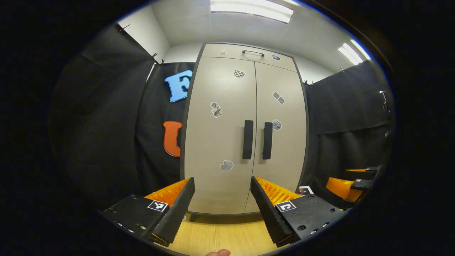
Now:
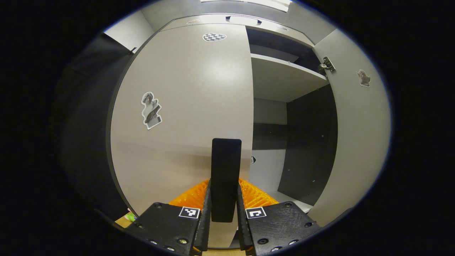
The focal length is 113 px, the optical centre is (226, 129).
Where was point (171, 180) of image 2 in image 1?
[225, 139]
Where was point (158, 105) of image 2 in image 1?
[219, 108]
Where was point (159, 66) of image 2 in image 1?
[216, 89]
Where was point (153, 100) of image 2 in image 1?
[217, 106]
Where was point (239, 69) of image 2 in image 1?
[251, 95]
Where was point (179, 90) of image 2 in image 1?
[229, 103]
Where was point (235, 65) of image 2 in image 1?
[250, 93]
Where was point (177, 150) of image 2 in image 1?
[229, 126]
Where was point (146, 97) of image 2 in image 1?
[213, 104]
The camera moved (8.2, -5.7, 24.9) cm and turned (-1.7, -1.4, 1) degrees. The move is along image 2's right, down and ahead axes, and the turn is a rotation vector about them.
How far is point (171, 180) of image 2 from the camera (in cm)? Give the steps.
Match in image 1: (225, 139)
Lens distortion: too large to triangulate
Estimated depth: about 13.4 cm
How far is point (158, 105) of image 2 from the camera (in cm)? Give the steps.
Match in image 1: (219, 108)
Lens distortion: too large to triangulate
Estimated depth: about 13.9 cm
